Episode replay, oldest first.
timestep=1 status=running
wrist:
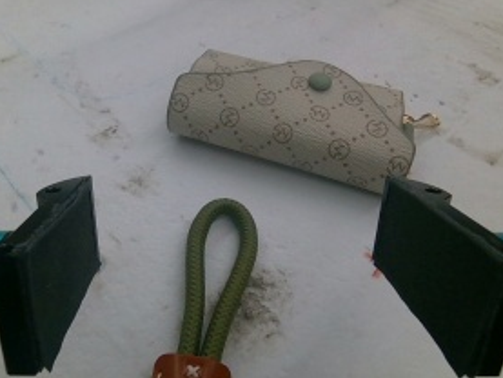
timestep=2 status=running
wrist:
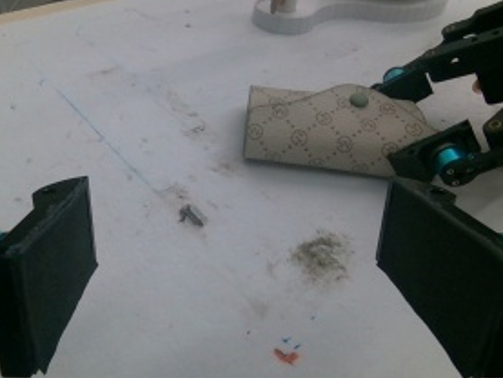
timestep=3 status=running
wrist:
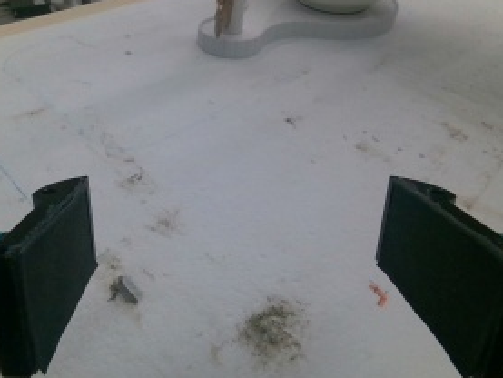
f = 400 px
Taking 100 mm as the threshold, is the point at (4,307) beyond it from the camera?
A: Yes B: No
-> B
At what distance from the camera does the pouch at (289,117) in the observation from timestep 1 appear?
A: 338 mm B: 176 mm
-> B
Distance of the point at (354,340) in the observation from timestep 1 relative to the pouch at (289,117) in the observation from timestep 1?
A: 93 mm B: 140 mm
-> A
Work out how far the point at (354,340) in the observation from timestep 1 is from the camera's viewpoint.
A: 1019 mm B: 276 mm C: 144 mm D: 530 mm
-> C
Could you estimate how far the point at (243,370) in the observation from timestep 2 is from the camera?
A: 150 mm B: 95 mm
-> A
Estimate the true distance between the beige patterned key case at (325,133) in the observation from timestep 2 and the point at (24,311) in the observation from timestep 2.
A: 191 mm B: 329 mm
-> A
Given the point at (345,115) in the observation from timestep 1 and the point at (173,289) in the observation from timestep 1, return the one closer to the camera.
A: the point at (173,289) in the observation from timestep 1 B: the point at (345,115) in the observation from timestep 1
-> A
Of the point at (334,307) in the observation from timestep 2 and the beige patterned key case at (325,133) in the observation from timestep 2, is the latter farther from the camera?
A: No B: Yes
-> B
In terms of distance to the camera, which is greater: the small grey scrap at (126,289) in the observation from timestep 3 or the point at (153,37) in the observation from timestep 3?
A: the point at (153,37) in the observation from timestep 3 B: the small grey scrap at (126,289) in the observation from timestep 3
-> A
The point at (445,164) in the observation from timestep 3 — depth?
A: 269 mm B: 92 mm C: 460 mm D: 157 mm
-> A
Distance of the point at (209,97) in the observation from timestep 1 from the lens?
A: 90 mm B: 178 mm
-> B
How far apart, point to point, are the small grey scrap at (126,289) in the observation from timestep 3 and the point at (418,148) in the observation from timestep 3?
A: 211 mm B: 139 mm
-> A
